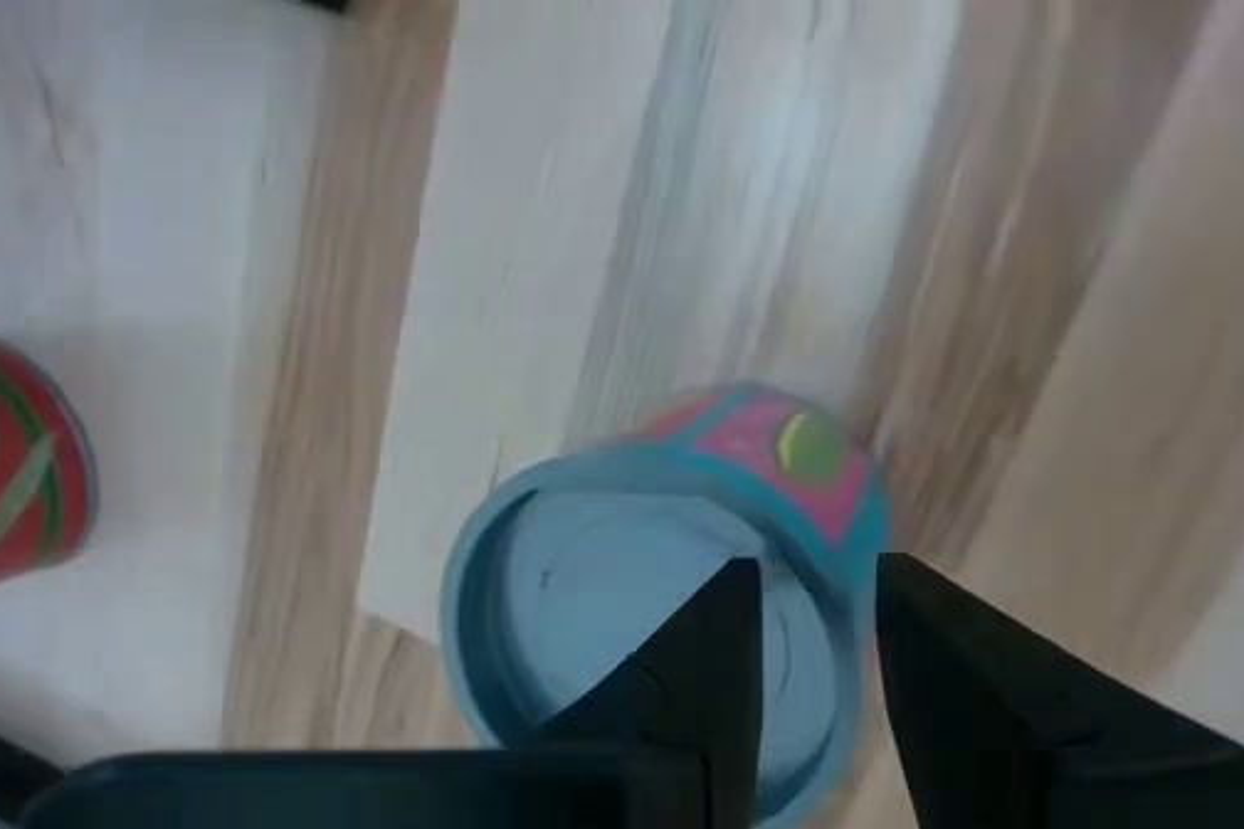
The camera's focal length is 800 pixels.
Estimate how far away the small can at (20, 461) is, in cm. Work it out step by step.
True size ≈ 5.9 cm
Opposite edges: (20, 354), (20, 573)
Size in the image = 573 - 354 = 219 px
Depth = focal length × true size / size in the image = 800 × 5.9 / 219 = 21.6 cm
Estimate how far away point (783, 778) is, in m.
0.123
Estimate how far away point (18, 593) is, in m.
0.241
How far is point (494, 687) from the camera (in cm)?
13.3
